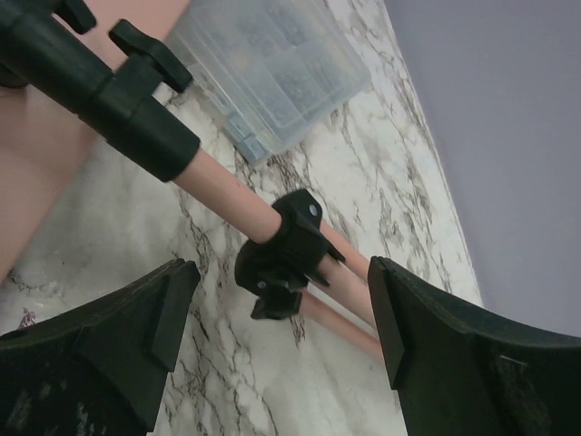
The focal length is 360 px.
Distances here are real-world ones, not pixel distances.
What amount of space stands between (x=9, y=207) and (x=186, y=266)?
0.235ft

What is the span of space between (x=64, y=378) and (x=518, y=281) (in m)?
0.529

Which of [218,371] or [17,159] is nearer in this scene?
[17,159]

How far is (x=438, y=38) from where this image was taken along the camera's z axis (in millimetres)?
579

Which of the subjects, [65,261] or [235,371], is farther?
[235,371]

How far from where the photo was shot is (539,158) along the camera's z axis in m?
0.458

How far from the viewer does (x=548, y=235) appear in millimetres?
445

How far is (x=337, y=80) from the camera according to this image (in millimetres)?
353

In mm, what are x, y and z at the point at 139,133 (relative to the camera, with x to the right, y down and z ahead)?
(-56, -32, 128)

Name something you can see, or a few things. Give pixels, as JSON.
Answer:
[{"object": "clear compartment box", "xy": [263, 64]}]

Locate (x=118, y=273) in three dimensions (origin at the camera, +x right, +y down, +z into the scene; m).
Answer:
(-0.103, 0.031, 0.208)

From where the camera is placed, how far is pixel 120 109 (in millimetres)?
123

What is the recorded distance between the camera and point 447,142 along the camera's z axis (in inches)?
21.92

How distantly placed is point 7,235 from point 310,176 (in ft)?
0.821

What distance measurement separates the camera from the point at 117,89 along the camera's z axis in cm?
12.3

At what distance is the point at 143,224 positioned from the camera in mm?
228

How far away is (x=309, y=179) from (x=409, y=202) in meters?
0.169

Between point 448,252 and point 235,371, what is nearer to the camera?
point 235,371
